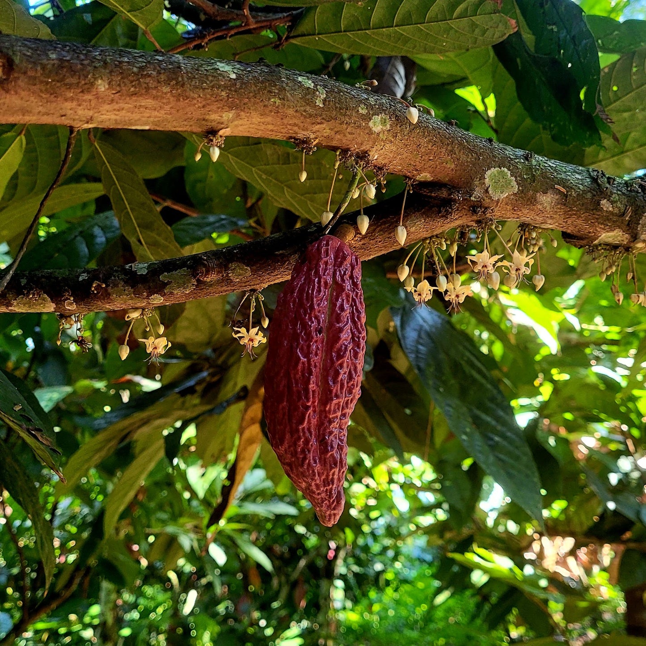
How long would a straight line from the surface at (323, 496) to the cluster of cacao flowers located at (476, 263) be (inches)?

Somewhere around 7.2in.

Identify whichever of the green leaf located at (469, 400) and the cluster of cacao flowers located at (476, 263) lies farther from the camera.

The green leaf is farther.

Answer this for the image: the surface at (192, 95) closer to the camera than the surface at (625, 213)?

Yes

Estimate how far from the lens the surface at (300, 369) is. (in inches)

Roughly 16.2in from the viewpoint.

